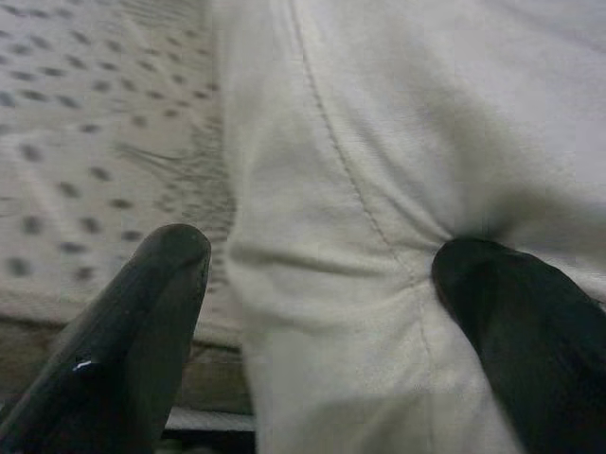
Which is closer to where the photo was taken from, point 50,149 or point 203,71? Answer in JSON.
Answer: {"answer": "point 50,149"}
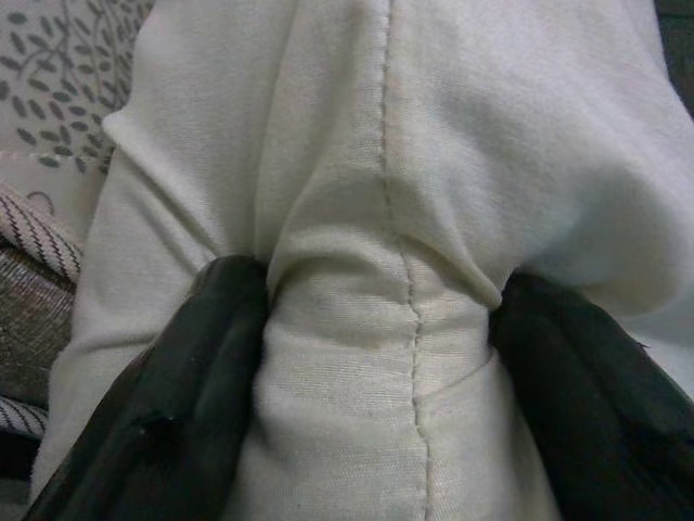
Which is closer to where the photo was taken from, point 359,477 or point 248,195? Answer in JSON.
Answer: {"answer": "point 359,477"}
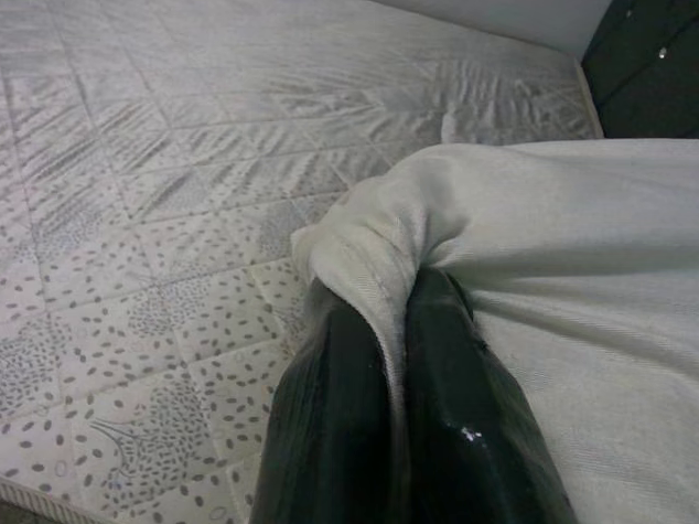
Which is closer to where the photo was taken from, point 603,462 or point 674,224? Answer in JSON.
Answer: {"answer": "point 603,462"}
